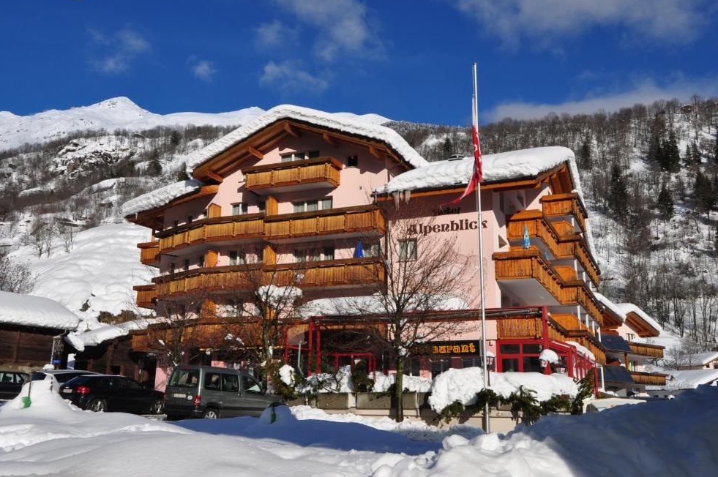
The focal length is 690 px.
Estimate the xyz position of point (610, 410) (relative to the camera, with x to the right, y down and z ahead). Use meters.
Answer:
(3.17, 2.17, 8.68)

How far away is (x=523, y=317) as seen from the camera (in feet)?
86.4

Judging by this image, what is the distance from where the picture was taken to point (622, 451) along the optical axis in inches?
282

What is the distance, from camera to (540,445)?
719 centimetres

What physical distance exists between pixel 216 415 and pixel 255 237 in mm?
16089

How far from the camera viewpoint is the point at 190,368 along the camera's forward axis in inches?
801

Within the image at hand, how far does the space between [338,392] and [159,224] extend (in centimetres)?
2583

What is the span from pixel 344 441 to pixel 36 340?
32.6 m

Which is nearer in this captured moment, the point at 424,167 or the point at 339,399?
the point at 339,399

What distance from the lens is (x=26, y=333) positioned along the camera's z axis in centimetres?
3851

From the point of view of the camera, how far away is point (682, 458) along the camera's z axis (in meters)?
6.98

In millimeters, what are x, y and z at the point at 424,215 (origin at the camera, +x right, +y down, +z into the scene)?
(2972, -1041, 31046)

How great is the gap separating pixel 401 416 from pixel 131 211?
27.1 metres

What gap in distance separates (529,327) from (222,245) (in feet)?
59.2

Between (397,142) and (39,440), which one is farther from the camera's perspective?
(397,142)

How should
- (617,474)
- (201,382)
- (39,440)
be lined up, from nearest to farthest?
(617,474) < (39,440) < (201,382)

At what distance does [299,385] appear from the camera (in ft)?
81.3

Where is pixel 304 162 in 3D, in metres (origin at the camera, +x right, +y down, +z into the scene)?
(-2.72, -3.84, 34.58)

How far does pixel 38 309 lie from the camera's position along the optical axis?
39298mm

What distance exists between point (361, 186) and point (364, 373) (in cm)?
1269

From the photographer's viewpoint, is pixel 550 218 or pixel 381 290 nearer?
pixel 381 290

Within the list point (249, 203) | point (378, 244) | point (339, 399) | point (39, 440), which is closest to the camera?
point (39, 440)

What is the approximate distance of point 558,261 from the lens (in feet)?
126
